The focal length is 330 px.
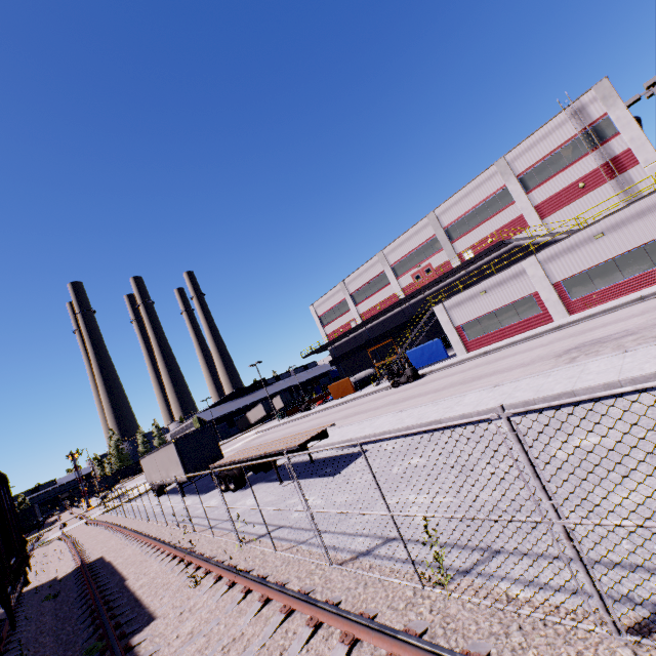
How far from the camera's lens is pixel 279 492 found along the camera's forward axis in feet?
44.3

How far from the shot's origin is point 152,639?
607 cm

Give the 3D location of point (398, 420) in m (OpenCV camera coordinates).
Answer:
(3.12, 4.12, 14.56)

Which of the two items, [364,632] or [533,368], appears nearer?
[364,632]

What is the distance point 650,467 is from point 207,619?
7.96m

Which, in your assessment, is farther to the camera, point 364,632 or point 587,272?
point 587,272

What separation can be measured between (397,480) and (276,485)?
769 centimetres

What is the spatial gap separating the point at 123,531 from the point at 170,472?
6099mm

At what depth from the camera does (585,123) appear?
85.3 feet

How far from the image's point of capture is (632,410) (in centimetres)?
730

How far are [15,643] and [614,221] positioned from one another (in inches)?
1278

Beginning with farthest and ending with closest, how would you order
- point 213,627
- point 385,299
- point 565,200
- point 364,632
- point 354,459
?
point 385,299 > point 565,200 > point 354,459 > point 213,627 > point 364,632

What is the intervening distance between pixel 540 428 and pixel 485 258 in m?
29.0

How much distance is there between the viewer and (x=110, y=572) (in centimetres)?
1152

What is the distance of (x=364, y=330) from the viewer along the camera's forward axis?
46688mm

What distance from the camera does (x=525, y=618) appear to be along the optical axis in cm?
337

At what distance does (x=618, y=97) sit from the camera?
24.6 meters

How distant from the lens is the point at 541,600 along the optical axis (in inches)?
139

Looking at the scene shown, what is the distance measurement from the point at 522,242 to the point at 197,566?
113 feet

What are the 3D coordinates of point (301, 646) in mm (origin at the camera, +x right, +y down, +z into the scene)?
(-338, 4120, 4246)

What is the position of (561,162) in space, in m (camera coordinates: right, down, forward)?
(19.87, -14.11, 27.95)

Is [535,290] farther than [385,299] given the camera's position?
No

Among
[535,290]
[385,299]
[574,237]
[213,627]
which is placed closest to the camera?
[213,627]
